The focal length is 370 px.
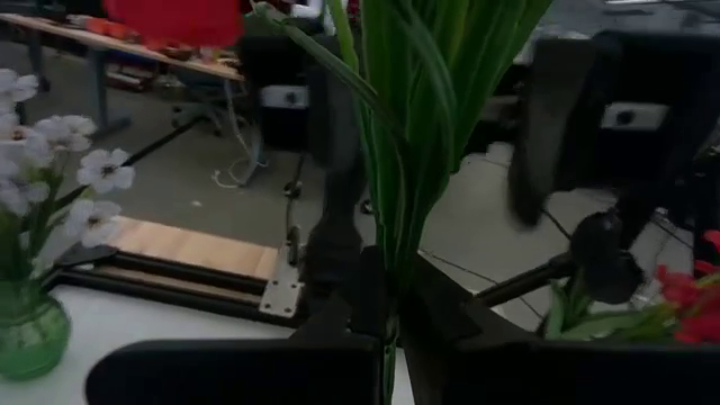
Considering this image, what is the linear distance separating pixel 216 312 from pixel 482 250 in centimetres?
242.3

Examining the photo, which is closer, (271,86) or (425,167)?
(425,167)

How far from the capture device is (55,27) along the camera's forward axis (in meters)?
2.271

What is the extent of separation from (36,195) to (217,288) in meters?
0.308

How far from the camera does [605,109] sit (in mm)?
143

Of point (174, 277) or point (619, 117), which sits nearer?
point (619, 117)

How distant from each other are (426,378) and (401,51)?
70 mm

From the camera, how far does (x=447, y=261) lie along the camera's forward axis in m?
2.438

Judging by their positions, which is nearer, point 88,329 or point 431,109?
point 431,109

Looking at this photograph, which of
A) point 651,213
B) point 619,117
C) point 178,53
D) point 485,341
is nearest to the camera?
point 485,341

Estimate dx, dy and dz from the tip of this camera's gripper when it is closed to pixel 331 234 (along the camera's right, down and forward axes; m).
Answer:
(-0.053, 0.020, 0.392)

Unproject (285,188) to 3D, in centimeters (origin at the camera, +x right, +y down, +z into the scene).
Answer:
(-59.9, -13.5, 282.9)

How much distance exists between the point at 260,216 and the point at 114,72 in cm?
304.2

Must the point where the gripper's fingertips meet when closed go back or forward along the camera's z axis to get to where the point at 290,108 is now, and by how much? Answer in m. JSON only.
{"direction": "forward", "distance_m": 0.050}

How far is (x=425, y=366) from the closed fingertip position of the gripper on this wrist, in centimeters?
3.7

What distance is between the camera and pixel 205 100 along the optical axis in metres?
3.437

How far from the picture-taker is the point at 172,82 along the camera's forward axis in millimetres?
4072

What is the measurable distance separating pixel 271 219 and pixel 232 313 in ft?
6.243

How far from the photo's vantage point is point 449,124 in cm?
8.3

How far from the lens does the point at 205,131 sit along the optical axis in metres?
3.436

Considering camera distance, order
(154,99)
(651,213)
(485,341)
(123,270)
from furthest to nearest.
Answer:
1. (154,99)
2. (123,270)
3. (651,213)
4. (485,341)

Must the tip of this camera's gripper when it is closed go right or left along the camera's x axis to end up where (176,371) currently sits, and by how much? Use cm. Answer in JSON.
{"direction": "left", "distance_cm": 2.8}

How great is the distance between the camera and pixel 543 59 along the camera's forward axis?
12.9 cm

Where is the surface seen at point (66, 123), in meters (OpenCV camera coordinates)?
(-0.246, -0.069, 0.300)

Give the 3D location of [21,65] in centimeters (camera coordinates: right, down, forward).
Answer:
(-303.3, -124.8, 322.0)

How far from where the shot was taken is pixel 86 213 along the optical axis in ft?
0.900

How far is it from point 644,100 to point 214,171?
293.7 centimetres
